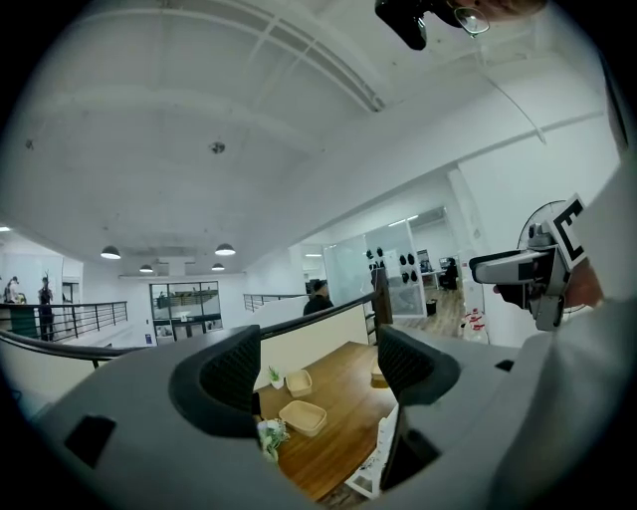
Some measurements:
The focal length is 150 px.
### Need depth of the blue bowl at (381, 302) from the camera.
Blue bowl not found.

### the depth at the spot at (203, 197)?
9.1 feet.

### Find which of the mezzanine railing at (327, 311) and the spot at (277, 135) lies farther from the camera.
The spot at (277, 135).

